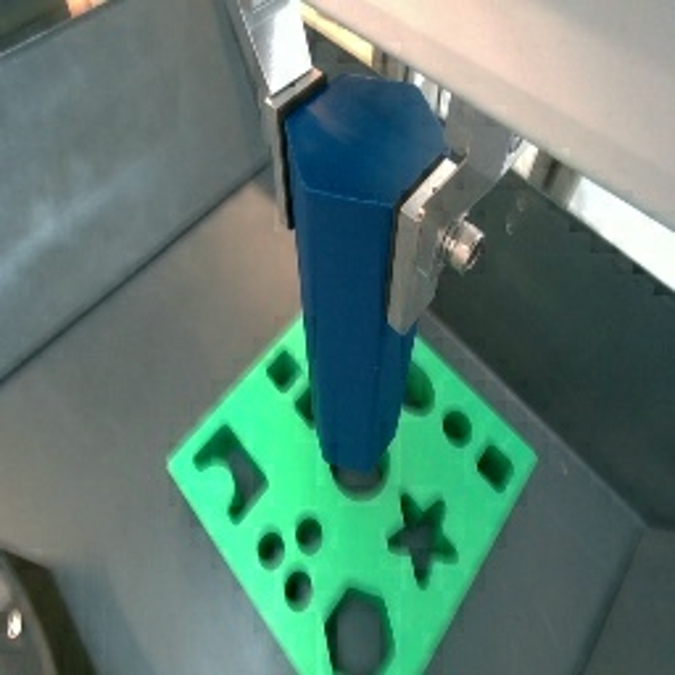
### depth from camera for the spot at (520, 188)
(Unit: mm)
Approximately 331 mm

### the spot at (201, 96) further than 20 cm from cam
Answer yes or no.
Yes

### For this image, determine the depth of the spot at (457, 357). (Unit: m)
Approximately 0.450 m

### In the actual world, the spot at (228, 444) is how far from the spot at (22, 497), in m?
Approximately 0.199 m

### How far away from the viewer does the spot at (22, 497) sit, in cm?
Approximately 38.5 cm

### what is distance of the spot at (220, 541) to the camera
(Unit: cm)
Approximately 32.2 cm

